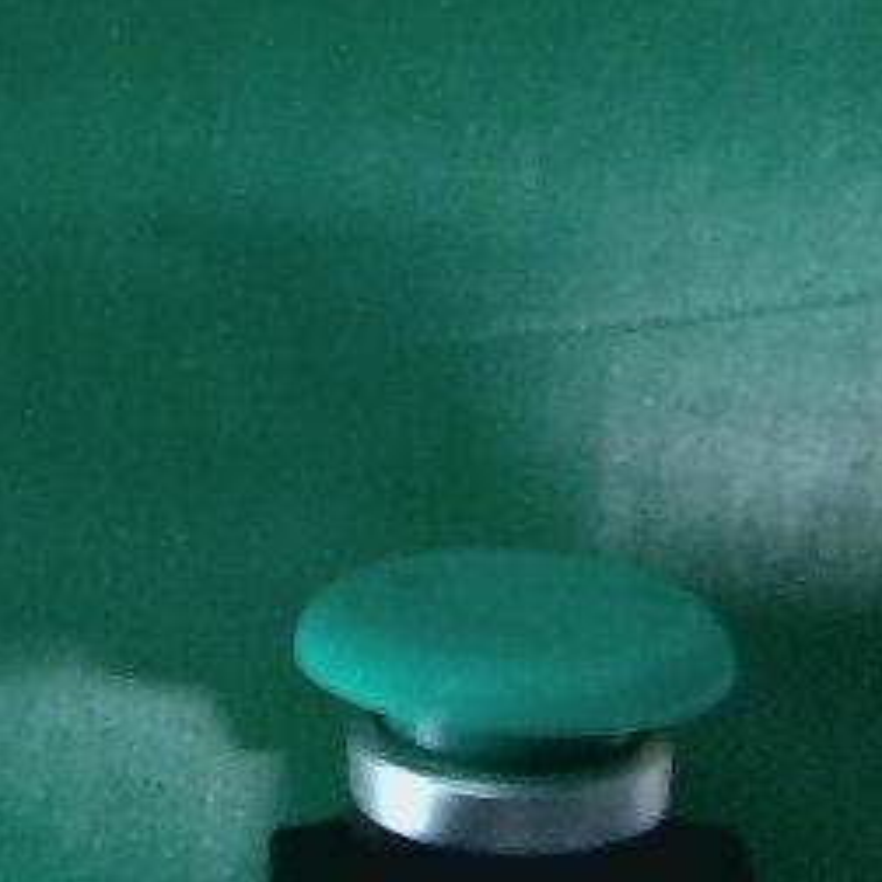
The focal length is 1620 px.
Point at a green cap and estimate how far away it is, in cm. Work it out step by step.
Pixel: (491, 656)
Endpoints: (295, 652), (733, 652)
Size in the image = 733 - 295 = 438 px
True size ≈ 4.4 cm
Distance = focal length × true size / size in the image = 1620 × 4.4 / 438 = 16.3 cm
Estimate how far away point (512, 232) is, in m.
0.180
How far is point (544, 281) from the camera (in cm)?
18.1
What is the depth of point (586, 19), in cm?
17.8
